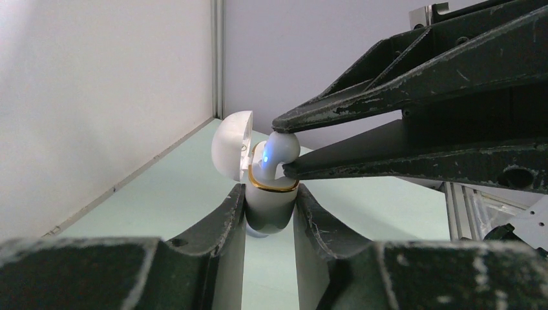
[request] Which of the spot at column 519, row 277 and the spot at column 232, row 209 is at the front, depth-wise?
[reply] That's the spot at column 519, row 277.
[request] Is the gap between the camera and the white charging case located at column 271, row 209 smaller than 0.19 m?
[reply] Yes
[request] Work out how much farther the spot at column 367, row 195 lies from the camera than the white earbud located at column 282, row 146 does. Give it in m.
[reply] Something like 0.579 m.
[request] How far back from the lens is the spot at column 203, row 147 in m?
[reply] 0.774 m, roughly.
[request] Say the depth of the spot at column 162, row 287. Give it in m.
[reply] Maybe 0.041 m.
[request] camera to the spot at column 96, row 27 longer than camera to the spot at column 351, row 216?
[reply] No
